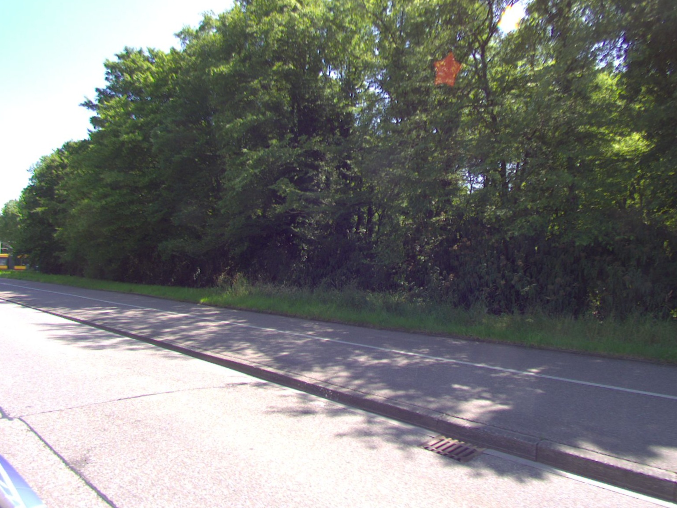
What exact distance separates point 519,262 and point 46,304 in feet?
56.2

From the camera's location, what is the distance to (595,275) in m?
10.2

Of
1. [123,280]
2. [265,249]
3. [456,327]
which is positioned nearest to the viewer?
[456,327]

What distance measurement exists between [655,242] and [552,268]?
2232mm

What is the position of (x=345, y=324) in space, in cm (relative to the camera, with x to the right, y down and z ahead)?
(20, 176, 1134)

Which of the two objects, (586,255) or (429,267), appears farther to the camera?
(429,267)

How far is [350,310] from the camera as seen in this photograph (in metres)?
12.6

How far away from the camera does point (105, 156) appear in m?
27.1

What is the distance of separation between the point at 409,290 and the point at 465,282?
316 centimetres

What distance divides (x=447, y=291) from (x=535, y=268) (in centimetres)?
285

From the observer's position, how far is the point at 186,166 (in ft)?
77.0

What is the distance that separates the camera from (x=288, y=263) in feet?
69.8

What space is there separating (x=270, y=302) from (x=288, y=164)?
620cm

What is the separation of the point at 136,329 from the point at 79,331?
1579mm

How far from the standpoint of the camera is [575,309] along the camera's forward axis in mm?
10582

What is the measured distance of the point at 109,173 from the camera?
28.5 metres

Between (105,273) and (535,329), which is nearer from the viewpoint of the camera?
(535,329)

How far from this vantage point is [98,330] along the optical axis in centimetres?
1105

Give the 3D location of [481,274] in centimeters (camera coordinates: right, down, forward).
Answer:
(399, 57, 1217)

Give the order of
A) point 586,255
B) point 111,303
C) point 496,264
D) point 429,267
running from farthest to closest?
point 111,303, point 429,267, point 496,264, point 586,255

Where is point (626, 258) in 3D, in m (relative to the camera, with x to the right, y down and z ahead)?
(6.72, 0.11, 10.07)

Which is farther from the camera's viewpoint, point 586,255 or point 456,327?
point 586,255

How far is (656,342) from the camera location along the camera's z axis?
7730 mm
